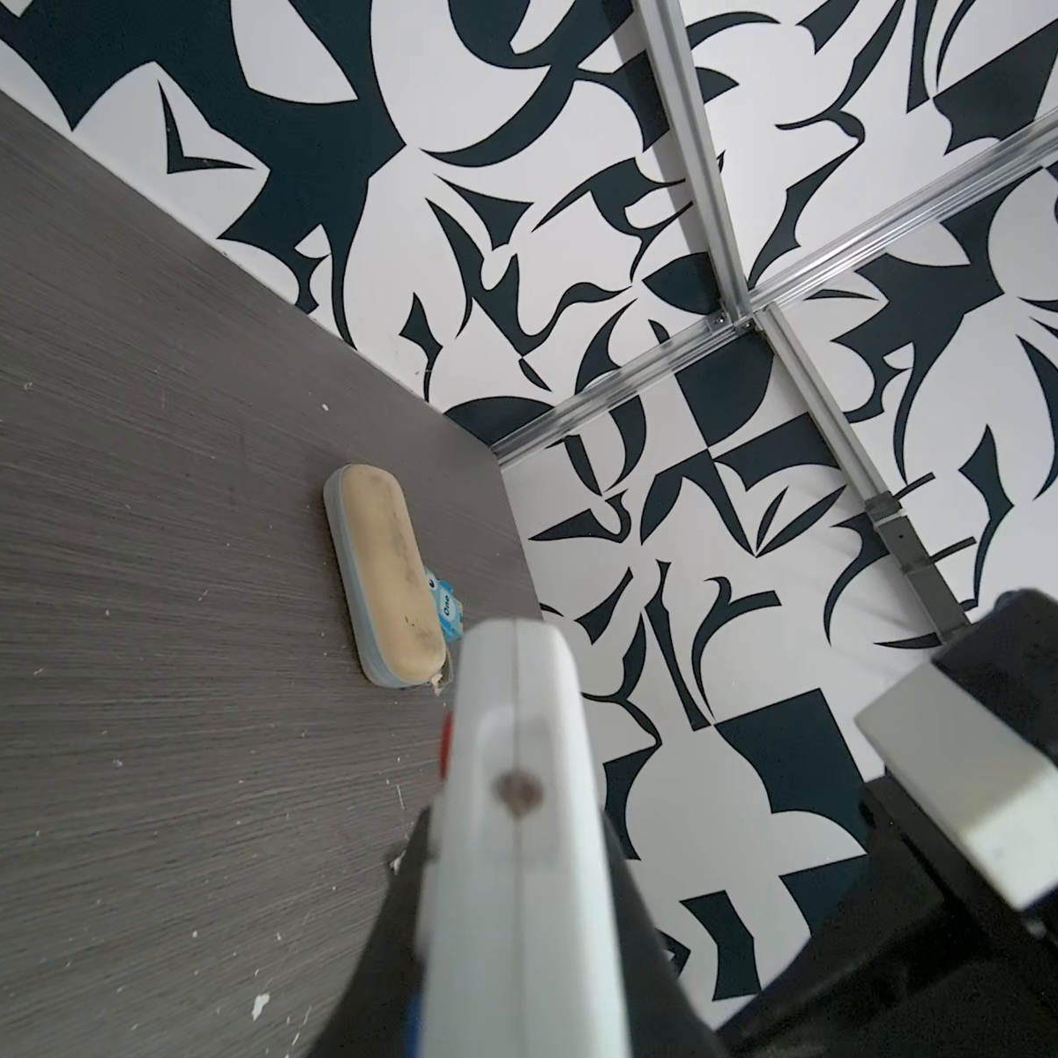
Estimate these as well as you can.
Judging from the image, the beige oblong case is about 18 cm long.
The breadth of the beige oblong case is about 7 cm.
From the viewpoint of this photo, the beige oblong case is 47 cm away.
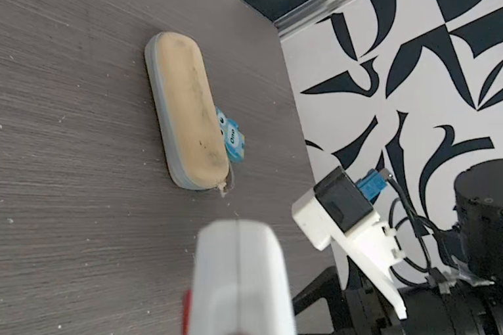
From the viewpoint of this photo, the beige oblong case is 49 cm away.
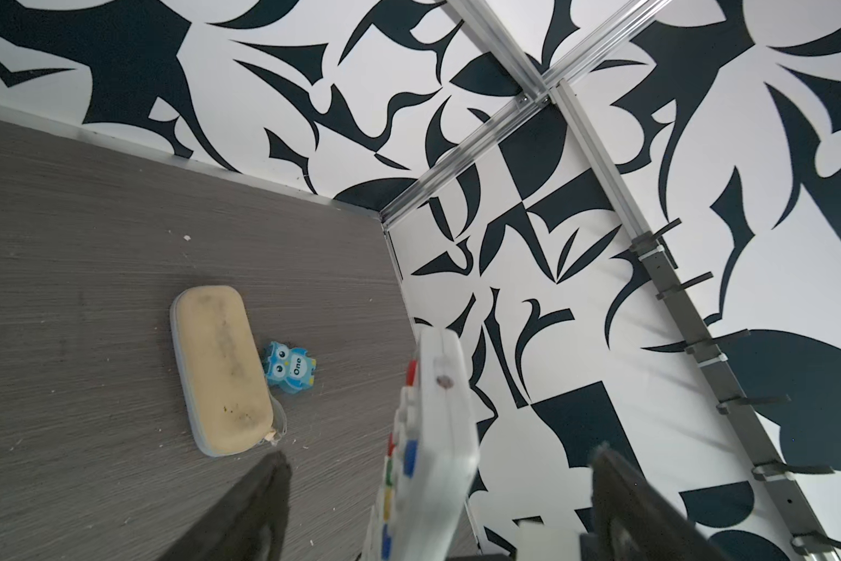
From the viewpoint of this photo, the beige oblong case is 40 cm away.
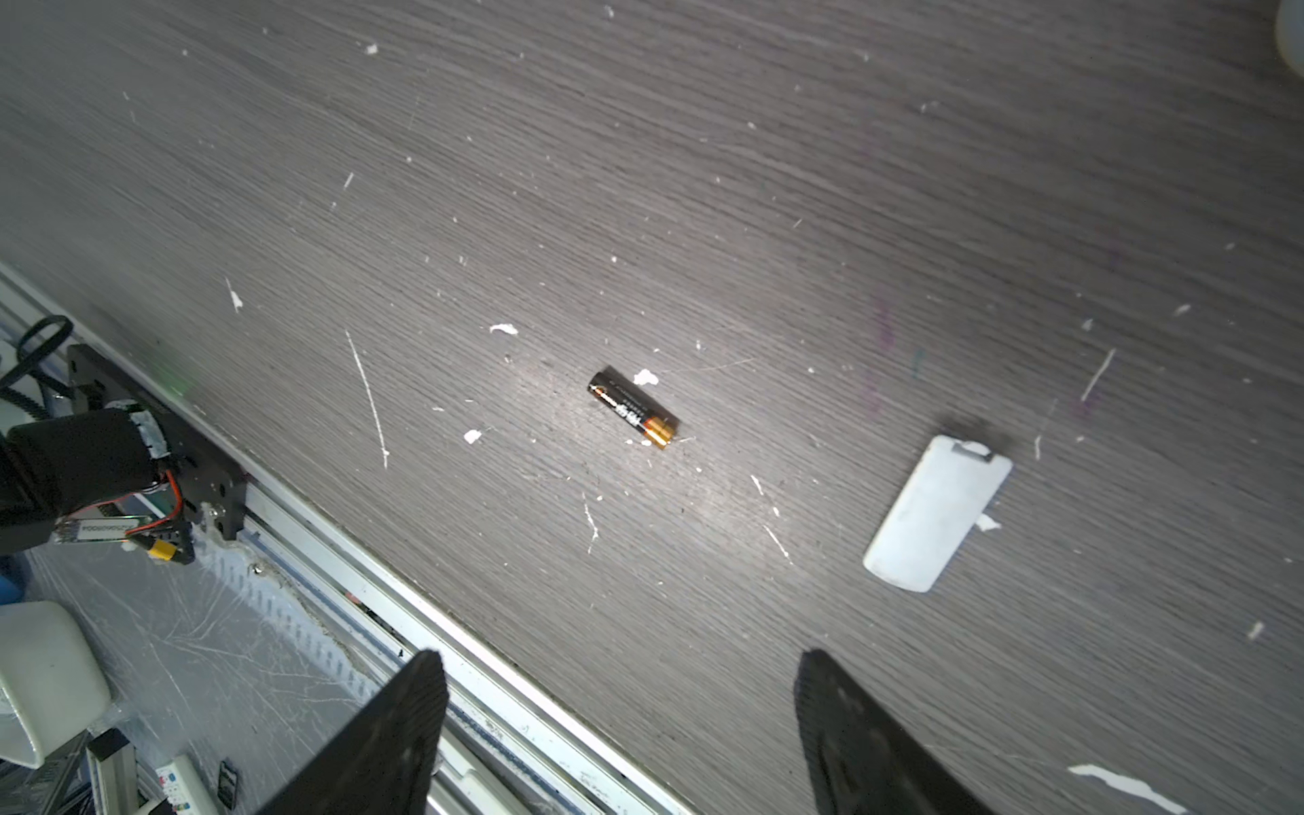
From the viewpoint of this photo, the metal rail is 29 cm away.
